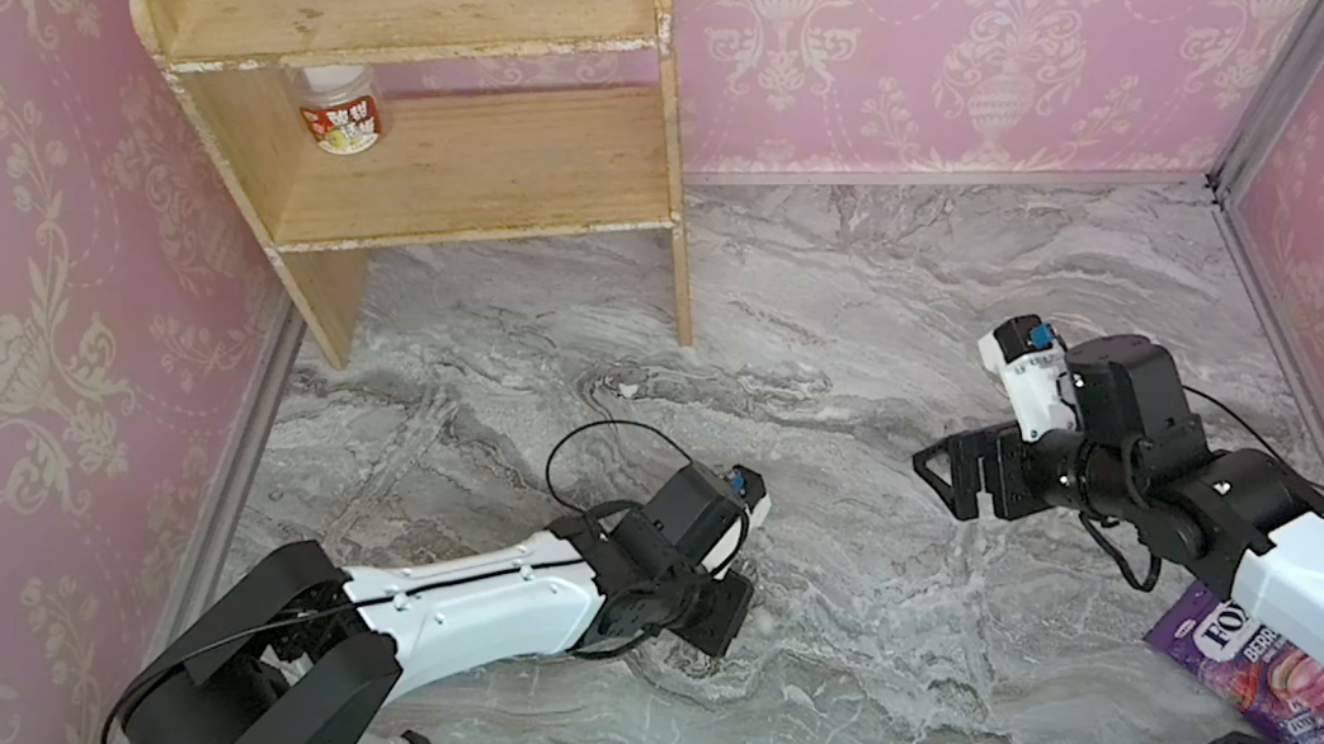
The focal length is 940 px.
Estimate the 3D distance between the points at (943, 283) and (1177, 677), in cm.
47.6
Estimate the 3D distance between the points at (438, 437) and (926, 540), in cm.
51.2
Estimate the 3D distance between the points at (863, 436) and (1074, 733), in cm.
32.7
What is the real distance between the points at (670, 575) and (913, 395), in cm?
40.7
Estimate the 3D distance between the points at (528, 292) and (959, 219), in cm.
54.6
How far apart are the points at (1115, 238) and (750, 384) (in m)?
0.509
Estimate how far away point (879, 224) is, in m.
1.191
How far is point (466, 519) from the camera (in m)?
0.938
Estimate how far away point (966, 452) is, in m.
0.708
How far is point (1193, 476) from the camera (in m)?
0.575
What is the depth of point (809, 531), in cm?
92.6
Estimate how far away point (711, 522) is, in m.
0.701
